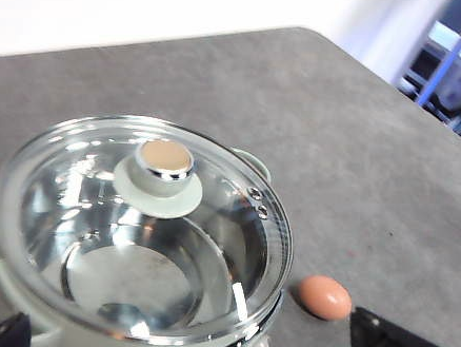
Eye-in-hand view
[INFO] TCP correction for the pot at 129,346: Left: 40 millimetres, then down: 108 millimetres.
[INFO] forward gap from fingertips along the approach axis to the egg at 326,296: 342 millimetres.
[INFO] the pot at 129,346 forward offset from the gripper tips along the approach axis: 150 millimetres.
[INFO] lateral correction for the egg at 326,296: Right.
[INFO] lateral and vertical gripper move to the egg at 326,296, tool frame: Right: 146 millimetres, then down: 176 millimetres.
